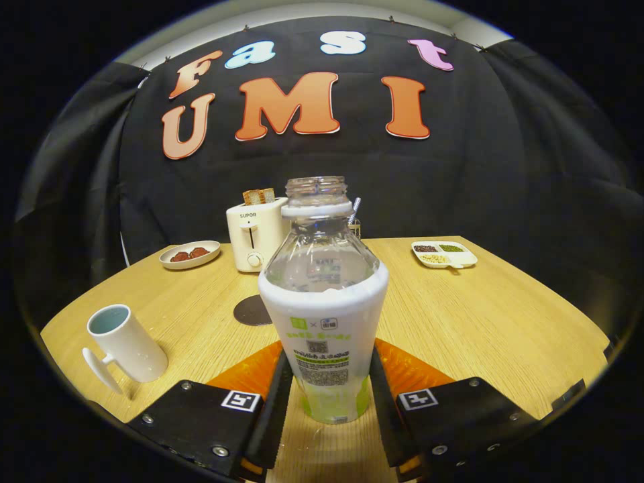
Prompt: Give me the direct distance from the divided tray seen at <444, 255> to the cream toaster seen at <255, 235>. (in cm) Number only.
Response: 41.8

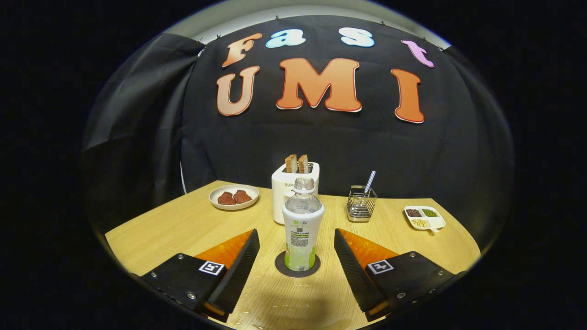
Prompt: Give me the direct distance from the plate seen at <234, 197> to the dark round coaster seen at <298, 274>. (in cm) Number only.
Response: 39.2

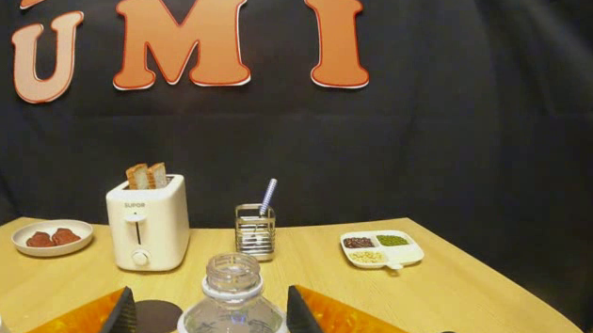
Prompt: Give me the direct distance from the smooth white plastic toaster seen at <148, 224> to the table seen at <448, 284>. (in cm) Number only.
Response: 49.8

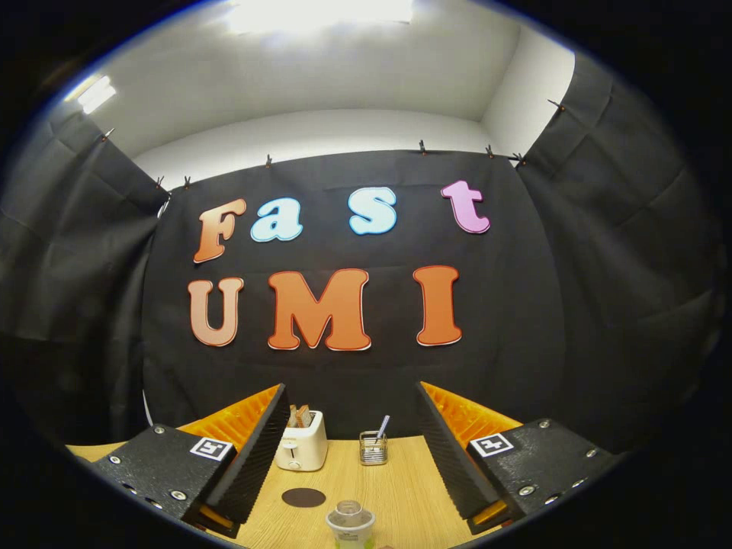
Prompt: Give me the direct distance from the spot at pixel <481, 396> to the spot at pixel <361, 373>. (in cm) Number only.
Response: 42.5

